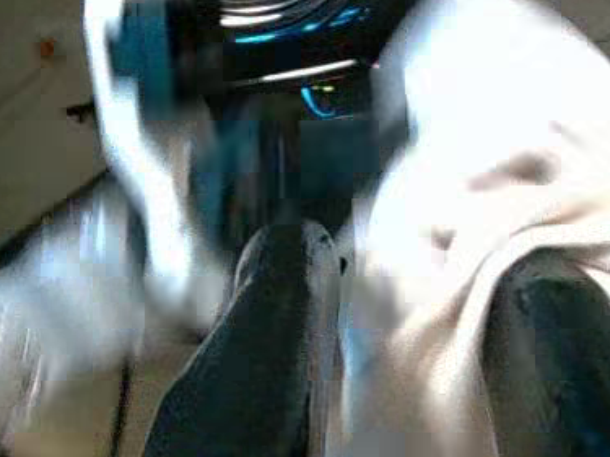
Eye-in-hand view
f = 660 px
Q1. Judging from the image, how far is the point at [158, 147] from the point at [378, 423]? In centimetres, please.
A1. 13.7 centimetres

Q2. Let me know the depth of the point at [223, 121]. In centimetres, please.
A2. 22.6 centimetres

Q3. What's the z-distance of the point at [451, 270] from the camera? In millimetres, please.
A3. 96 millimetres

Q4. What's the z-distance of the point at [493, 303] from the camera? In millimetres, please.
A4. 87 millimetres

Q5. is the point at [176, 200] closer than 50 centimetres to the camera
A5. Yes

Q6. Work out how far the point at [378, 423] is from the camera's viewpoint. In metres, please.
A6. 0.101 metres

